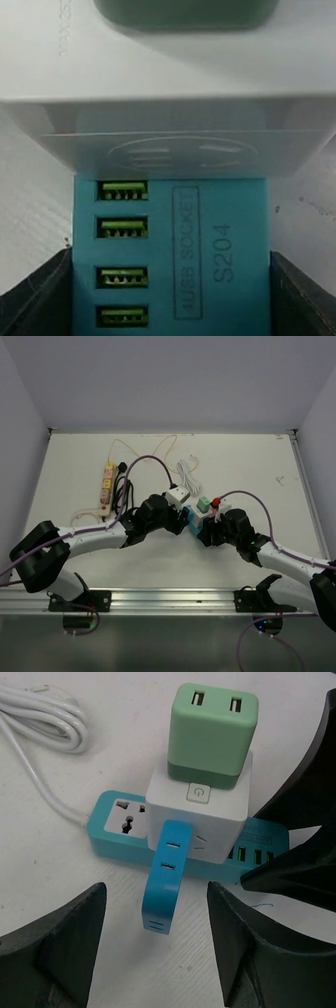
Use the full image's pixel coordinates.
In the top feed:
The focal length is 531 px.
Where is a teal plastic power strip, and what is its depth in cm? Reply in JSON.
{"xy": [207, 259], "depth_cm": 12.7}
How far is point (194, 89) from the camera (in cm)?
7.4
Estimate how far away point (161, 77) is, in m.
0.07
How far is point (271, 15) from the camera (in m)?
0.07
